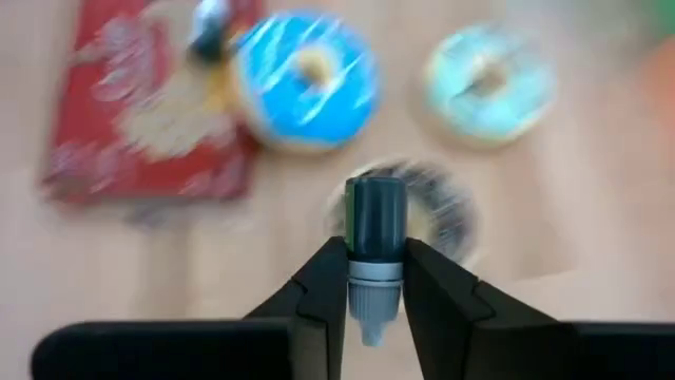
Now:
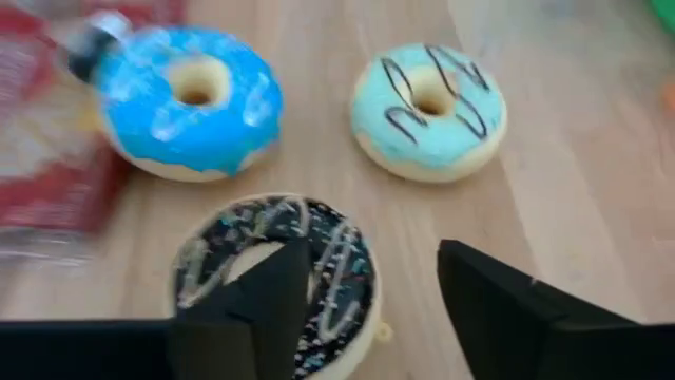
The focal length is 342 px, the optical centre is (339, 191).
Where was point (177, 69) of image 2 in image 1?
[300, 55]
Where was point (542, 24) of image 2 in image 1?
out of view
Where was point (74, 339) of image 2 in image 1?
on the gripper
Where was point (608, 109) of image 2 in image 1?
[615, 73]
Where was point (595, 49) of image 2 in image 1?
[606, 16]
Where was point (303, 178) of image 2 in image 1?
[391, 144]
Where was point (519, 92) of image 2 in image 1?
[547, 60]
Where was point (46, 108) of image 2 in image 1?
[173, 93]
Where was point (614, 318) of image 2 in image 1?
on the gripper
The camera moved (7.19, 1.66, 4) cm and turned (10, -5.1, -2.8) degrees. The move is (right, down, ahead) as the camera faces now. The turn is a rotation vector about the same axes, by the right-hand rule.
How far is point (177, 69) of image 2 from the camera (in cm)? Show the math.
Same point in image 1: (300, 55)
Lens distortion: small
With the camera's turn undone = (300, 55) rotated by (-10, 5.1, 2.8) degrees = (337, 120)
Shift in x = 337 - 177 = 160 px
Pixels from centre = 337 - 339 = -2 px
Depth = (focal length * move right - pixels from centre * move ahead) / shift = (342 * 7.19 - (-2) * 4) / 160 = (2458.98 - (-8)) / 160 = 2466.98 / 160 = 15.4 cm
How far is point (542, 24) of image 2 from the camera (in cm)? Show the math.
Same point in image 1: out of view, so can't triangulate
Depth ≈ 25.2 cm
